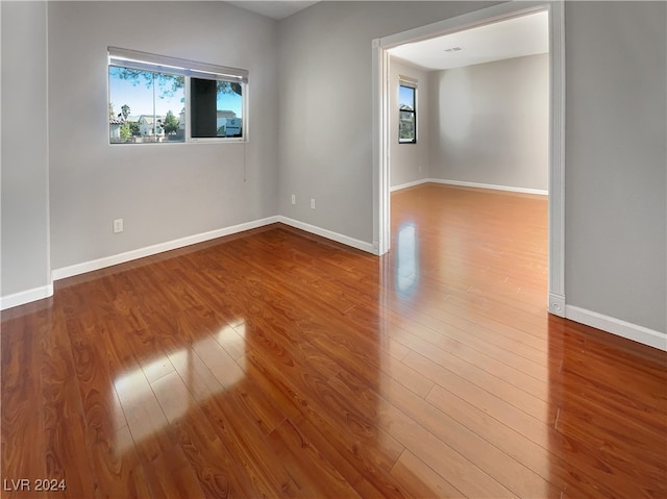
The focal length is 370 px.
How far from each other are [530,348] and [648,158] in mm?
1227

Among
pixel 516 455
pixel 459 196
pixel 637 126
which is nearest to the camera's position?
pixel 516 455

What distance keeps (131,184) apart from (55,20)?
1391 millimetres

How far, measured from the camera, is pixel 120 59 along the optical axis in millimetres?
3328

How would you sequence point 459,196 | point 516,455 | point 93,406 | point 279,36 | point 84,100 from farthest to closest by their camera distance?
point 459,196 → point 279,36 → point 84,100 → point 93,406 → point 516,455

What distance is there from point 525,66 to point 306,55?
5.32 m

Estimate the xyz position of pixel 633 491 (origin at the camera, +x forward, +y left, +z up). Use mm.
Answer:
(1251, -1019, -822)

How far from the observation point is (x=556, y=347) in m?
2.12

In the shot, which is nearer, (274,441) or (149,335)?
(274,441)

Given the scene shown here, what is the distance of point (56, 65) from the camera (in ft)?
9.77

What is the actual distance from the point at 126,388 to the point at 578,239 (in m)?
2.74

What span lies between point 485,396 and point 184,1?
14.2ft

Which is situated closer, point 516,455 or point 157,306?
point 516,455

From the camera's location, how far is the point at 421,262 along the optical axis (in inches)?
142

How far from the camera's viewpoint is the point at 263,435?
4.95ft

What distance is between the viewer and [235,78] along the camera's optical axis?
14.0 feet

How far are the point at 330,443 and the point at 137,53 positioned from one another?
3714mm

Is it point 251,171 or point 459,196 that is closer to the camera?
point 251,171

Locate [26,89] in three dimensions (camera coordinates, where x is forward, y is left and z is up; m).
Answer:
(2.57, 2.14, 1.12)

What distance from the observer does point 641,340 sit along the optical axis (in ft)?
7.01

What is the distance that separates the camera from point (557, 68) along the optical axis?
228 cm

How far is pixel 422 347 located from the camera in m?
2.16

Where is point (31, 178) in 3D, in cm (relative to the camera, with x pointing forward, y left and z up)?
(267, 219, 51)
